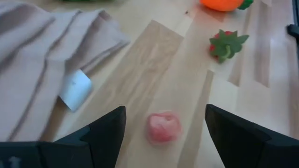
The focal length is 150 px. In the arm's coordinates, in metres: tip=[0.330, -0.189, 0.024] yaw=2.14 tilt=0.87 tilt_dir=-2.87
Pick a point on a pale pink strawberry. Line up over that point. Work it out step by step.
Pale pink strawberry: pixel (163, 127)
Where the gripper would land: (159, 115)
Error right in the picture ≈ 0.002 m
Error up in the picture ≈ -0.008 m
Picture right, in the arm's axes = (cos(yaw), sin(yaw)) = (cos(2.14), sin(2.14)) = (-0.539, 0.842)
Picture up, in the arm's axes = (-sin(yaw), cos(yaw)) = (-0.842, -0.539)
Move = error right × picture right + error up × picture up = 0.002 × (-0.539, 0.842) + (-0.008) × (-0.842, -0.539) = (0.006, 0.006) m
Goal = tip + move = (0.330, -0.189) + (0.006, 0.006) = (0.336, -0.183) m
Distance to move = √(0.006² + 0.006²) = 0.008 m
Already lined up (within 0.02 m)? 0.008 < 0.02, so yes
